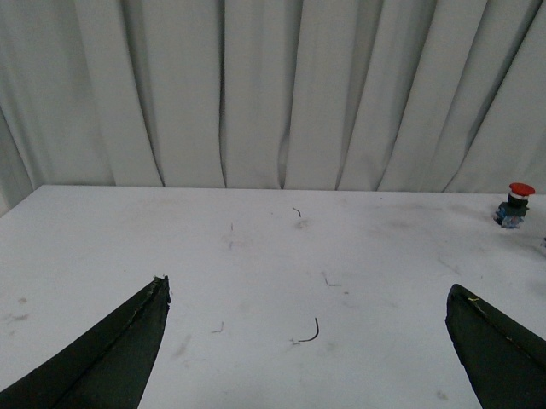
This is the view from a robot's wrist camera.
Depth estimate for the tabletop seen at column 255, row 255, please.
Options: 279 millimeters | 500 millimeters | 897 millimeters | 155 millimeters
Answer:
500 millimeters
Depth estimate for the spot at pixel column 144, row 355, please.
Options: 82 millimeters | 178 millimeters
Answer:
82 millimeters
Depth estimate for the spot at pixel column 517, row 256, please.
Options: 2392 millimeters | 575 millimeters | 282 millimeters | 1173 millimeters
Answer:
575 millimeters
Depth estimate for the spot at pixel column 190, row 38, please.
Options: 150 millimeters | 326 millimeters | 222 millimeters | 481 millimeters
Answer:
481 millimeters
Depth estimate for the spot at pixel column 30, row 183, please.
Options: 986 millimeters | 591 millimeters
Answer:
591 millimeters
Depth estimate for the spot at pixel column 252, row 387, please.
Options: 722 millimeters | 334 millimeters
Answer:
334 millimeters
